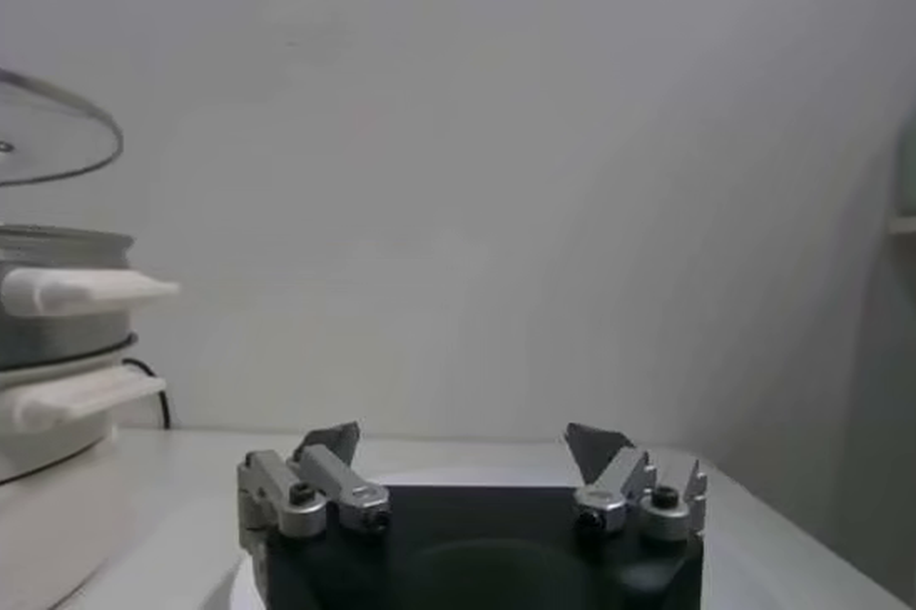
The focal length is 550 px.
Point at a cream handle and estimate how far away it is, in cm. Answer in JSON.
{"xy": [44, 293], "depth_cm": 26.7}
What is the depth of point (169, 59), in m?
0.628
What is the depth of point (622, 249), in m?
0.638
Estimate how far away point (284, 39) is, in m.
0.622
